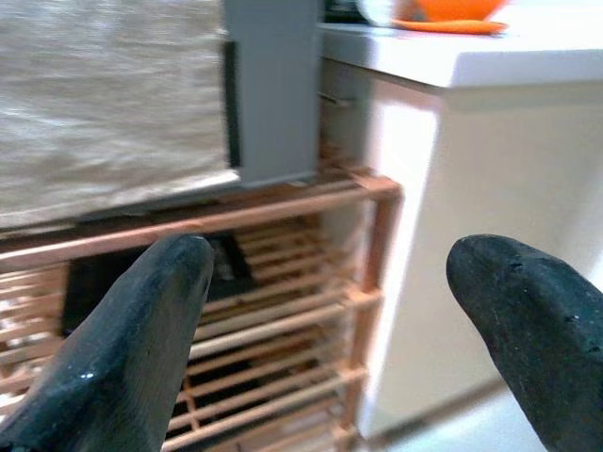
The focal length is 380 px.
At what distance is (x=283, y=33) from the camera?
322mm

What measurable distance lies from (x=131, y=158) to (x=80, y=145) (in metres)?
0.039

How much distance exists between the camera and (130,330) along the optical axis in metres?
0.062

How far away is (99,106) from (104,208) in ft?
0.289

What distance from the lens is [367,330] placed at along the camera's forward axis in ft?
2.010

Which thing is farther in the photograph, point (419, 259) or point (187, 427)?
point (187, 427)

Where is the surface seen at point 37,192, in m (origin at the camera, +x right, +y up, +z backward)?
(-0.218, 0.024, -0.313)

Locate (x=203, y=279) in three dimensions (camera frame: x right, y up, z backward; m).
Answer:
(-0.025, -0.015, -0.096)

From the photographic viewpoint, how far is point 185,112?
322 mm

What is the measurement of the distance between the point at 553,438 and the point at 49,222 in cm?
37.4

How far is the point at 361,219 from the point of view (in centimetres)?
54.0

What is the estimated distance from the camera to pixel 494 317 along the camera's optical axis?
0.082 metres

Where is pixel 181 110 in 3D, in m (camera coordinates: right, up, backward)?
(-0.101, 0.093, -0.321)

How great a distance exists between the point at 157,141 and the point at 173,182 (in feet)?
0.129

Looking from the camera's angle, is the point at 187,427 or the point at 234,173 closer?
the point at 234,173

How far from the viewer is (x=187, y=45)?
300 millimetres

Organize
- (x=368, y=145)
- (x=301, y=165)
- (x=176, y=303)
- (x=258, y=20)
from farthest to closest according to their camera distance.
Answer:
1. (x=368, y=145)
2. (x=301, y=165)
3. (x=258, y=20)
4. (x=176, y=303)

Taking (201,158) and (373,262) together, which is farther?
(373,262)

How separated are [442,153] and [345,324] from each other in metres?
0.351

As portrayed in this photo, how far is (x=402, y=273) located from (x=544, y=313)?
1.455 ft

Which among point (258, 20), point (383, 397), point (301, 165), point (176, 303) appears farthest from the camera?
point (383, 397)

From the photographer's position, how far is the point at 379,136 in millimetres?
490

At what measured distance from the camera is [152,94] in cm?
30.8
